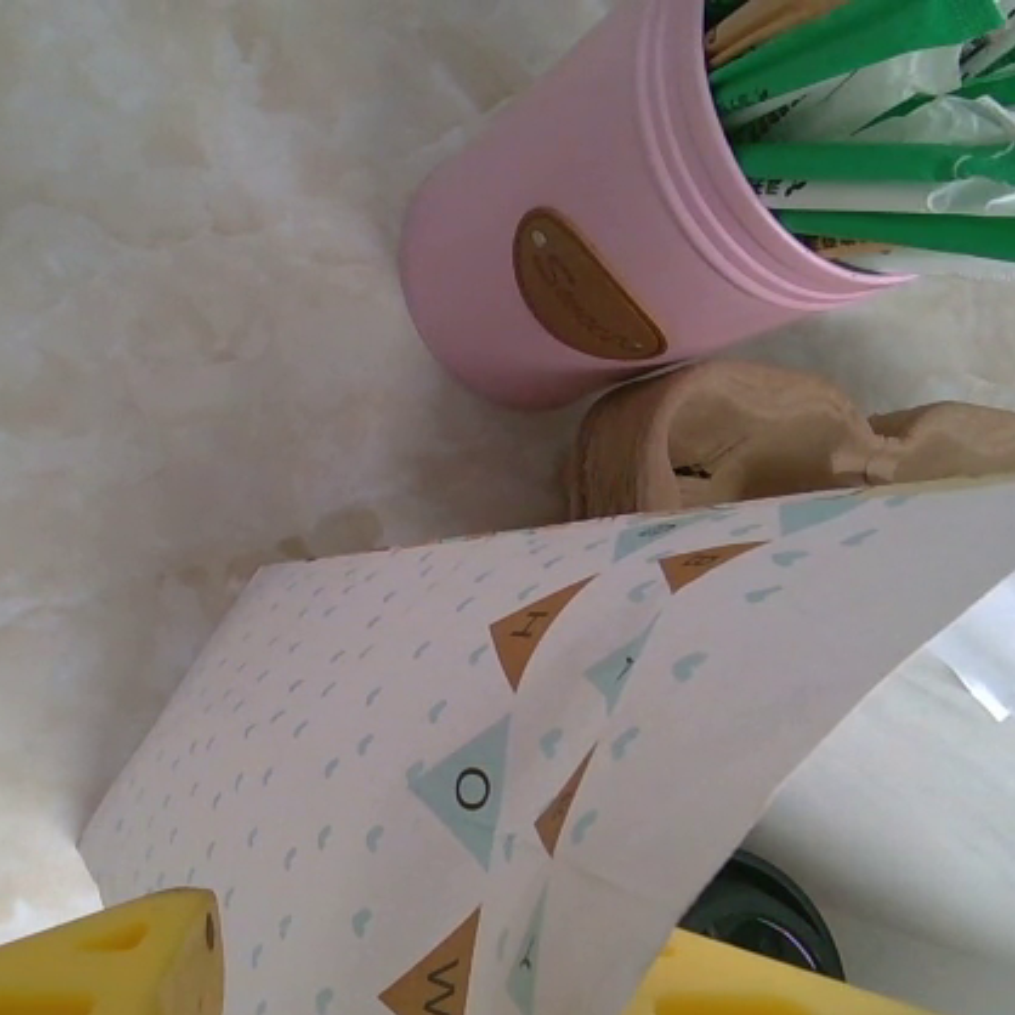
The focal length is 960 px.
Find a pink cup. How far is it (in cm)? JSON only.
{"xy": [579, 244], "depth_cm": 26.7}
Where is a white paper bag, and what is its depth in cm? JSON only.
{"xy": [336, 802], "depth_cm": 16.3}
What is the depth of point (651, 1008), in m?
0.068
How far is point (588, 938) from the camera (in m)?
0.077
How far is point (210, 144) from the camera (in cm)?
32.8
